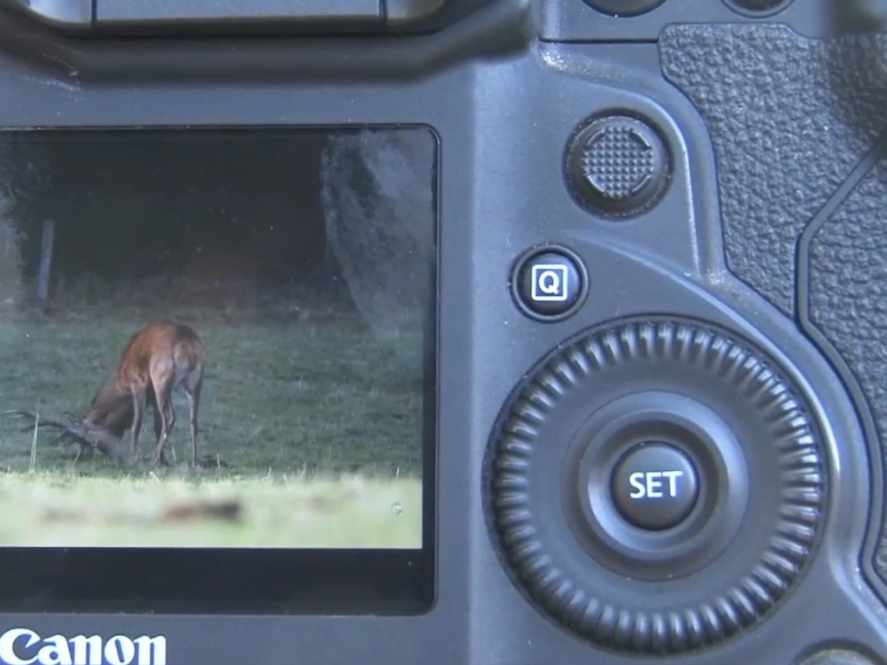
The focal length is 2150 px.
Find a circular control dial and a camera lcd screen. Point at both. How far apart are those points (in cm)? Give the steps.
Circular control dial: pixel (652, 454), depth: about 21.6 cm
Camera lcd screen: pixel (91, 355), depth: about 22.2 cm
Difference across the image: about 5.8 cm
Depth difference = 22.2 - 21.6 = 0.6 cm
Straight-line distance = sqrt(difference across the image^2 + depth difference^2) = sqrt(5.8^2 + 0.6^2) = 5.8 cm
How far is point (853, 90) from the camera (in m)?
0.217
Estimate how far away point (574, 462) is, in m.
0.218
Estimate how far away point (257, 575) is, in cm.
22.0
